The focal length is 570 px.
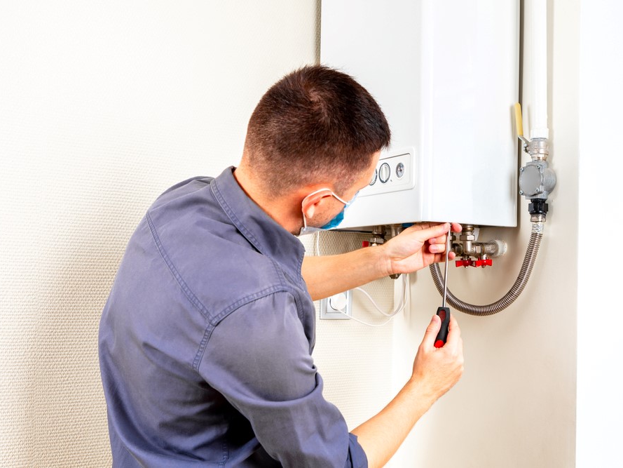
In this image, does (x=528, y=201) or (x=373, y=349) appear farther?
(x=373, y=349)

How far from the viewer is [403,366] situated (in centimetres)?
137

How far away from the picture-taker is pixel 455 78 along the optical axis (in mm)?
1006

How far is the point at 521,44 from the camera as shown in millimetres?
1089

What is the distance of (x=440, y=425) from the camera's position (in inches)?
48.8

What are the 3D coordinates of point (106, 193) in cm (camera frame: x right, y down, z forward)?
(-39, -8, 107)

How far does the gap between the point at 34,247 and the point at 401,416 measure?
687 mm

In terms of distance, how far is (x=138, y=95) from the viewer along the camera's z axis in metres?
1.11

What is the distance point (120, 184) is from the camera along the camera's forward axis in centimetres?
109

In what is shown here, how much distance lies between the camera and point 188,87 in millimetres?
1167

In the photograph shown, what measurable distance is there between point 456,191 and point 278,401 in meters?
0.52

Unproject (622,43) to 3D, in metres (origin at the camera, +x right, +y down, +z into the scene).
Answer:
(0.57, -0.35, 1.04)

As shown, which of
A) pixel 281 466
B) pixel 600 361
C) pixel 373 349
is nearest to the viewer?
pixel 281 466

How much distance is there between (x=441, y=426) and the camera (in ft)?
4.06

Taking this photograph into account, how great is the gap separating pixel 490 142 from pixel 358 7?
1.35 feet

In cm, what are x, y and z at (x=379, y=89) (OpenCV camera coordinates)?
(13, -28, 110)

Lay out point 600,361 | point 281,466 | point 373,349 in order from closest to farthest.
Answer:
1. point 281,466
2. point 600,361
3. point 373,349

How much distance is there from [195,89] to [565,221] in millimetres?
763

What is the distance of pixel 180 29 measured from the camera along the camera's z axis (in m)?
1.16

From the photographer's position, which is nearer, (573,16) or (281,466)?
(281,466)

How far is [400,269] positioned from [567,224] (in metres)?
0.31

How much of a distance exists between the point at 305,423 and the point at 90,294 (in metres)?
0.54

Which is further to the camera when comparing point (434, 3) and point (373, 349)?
point (373, 349)
